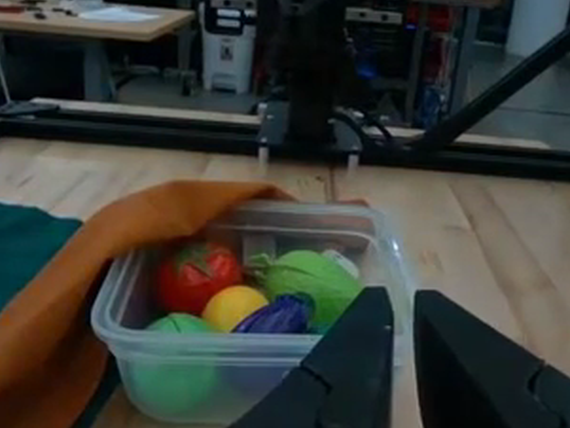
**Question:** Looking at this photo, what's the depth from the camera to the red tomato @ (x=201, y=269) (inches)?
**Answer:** It's roughly 15.1 inches from the lens.

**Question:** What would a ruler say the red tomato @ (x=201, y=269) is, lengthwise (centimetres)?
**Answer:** Roughly 5.4 centimetres at its longest.

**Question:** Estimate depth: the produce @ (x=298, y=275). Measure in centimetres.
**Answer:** Close to 39.0 centimetres.

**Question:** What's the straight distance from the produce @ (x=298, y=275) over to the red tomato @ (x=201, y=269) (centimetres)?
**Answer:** Estimated: 6.0 centimetres.

